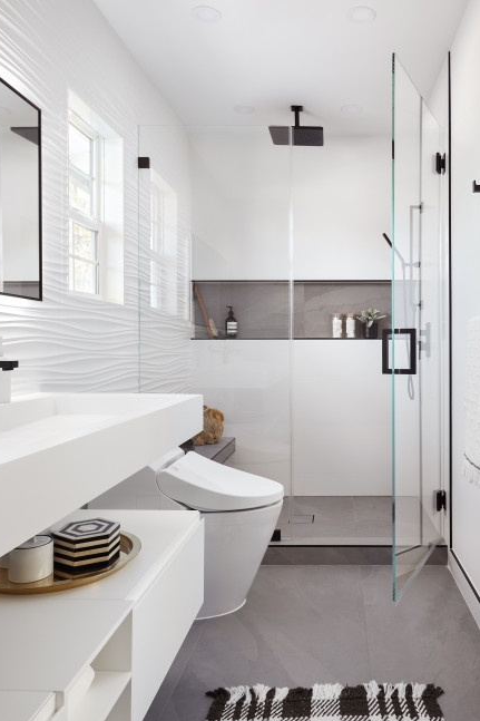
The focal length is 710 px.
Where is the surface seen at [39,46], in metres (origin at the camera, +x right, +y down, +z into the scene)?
(-0.68, -1.06, 2.31)

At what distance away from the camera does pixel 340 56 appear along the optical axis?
339cm

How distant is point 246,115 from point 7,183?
256 centimetres

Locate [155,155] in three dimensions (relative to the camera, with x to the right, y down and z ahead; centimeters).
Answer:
(-41, -100, 339)

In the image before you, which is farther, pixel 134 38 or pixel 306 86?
pixel 306 86

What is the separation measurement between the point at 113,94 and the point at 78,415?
165 centimetres

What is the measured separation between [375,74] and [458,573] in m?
2.47

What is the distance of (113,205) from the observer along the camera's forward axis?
3.15m

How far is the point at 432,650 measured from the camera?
2612 mm

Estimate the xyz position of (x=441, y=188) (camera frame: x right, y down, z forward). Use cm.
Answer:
(102, -87, 356)

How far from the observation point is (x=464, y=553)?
3.21m

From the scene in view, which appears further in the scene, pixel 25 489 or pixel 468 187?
pixel 468 187

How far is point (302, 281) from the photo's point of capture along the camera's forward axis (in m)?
3.41

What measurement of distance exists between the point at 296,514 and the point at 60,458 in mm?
2572

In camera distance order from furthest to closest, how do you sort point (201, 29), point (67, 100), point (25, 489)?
point (201, 29) → point (67, 100) → point (25, 489)

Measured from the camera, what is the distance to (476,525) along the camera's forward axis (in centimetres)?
295

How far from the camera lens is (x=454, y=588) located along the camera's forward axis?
10.7 ft

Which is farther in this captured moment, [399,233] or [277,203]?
[277,203]

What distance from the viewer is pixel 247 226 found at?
3.40m

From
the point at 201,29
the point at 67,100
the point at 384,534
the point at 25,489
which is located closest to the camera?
the point at 25,489

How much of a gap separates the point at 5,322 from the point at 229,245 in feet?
4.92

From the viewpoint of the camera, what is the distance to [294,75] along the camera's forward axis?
3.60 m

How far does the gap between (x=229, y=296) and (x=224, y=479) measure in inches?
34.2
